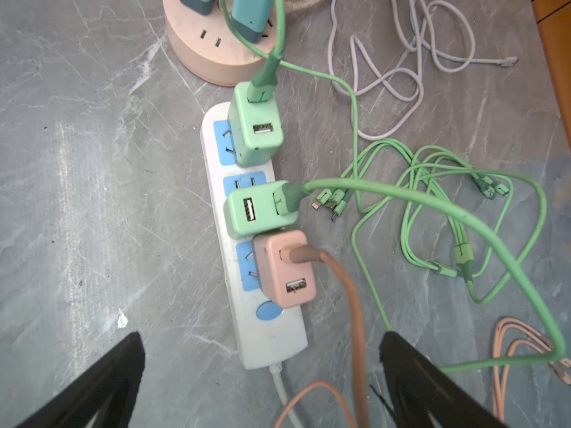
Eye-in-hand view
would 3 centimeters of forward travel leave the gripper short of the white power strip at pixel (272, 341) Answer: yes
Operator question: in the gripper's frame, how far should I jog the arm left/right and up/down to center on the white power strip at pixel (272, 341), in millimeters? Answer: It's 9 millimeters to the right and 76 millimeters down.
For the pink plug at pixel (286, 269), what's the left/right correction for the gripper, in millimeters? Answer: Best guess: 16 millimeters to the right.
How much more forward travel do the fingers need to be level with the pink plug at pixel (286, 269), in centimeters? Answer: 5 centimeters forward.
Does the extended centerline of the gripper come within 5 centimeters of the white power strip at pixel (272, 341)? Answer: no
